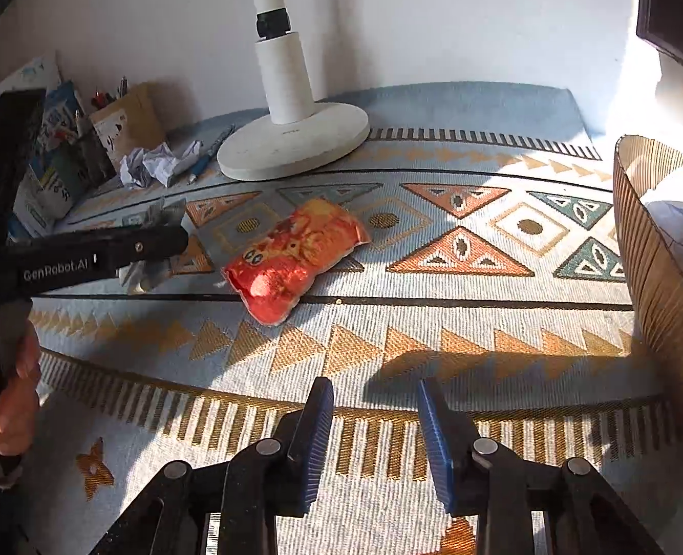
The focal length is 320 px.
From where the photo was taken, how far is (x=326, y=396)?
10.2 centimetres

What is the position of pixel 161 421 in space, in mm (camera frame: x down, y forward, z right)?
(73, 136, -99)

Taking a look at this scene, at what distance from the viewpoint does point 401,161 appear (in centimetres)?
25.2

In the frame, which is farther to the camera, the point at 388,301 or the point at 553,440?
the point at 388,301

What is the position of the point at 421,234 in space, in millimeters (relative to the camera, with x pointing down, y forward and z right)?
(-27, 191, 49)

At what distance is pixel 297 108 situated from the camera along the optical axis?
29.8 cm

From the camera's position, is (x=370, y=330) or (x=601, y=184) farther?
(x=601, y=184)

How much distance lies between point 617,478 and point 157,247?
268 mm

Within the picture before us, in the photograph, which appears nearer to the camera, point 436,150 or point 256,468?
point 256,468

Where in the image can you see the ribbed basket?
(676, 327)

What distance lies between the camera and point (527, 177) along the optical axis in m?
0.219

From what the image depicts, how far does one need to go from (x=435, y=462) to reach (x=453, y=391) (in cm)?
5.9

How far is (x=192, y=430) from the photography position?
5.17 inches

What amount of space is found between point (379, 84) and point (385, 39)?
61mm

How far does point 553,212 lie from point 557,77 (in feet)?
0.768

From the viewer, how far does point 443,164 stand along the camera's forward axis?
0.242 m

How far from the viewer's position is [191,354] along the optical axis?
161 millimetres

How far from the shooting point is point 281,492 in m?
0.061
